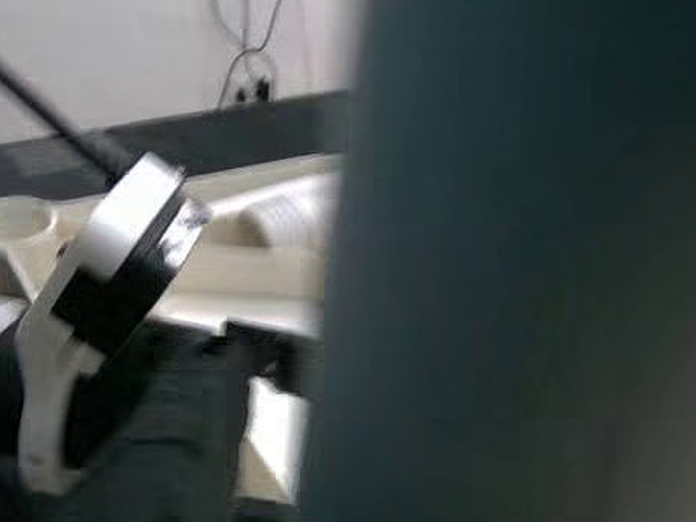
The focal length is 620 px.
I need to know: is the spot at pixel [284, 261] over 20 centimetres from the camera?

yep

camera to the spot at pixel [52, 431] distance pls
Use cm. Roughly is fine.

19 centimetres

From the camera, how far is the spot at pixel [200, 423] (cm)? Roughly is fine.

7 centimetres

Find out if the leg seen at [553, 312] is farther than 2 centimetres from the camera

yep

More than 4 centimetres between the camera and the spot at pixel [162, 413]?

yep

